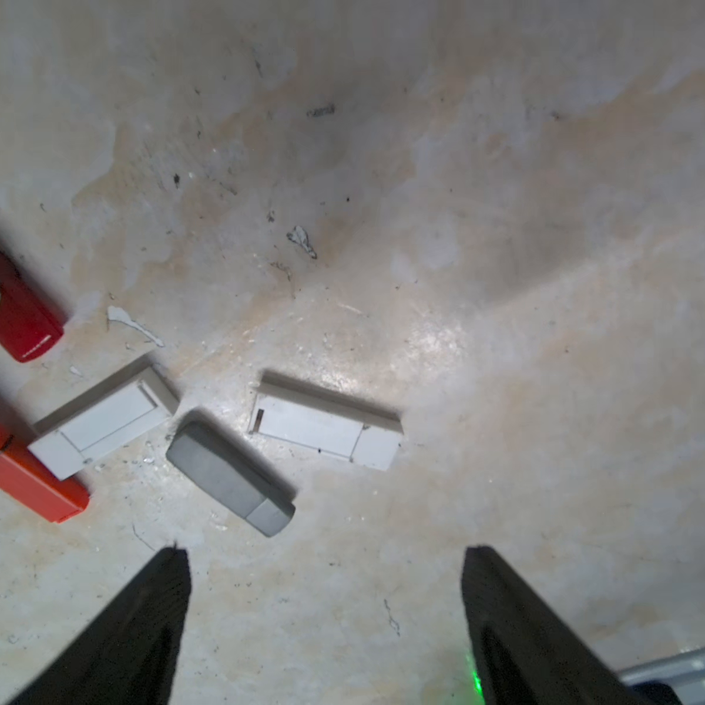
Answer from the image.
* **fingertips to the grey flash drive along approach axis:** 0.053 m.
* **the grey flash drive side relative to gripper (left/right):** Left.
